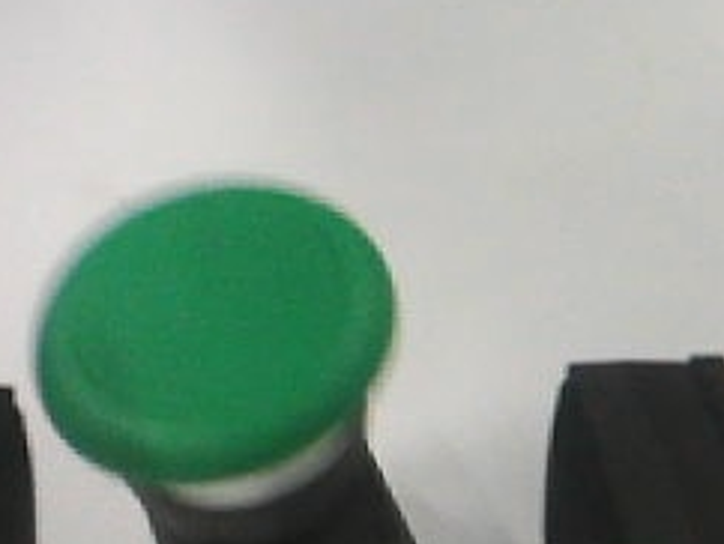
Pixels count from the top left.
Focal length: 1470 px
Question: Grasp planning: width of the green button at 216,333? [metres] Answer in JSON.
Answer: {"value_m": 0.038}

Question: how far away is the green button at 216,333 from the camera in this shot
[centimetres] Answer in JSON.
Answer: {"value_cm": 15.4}

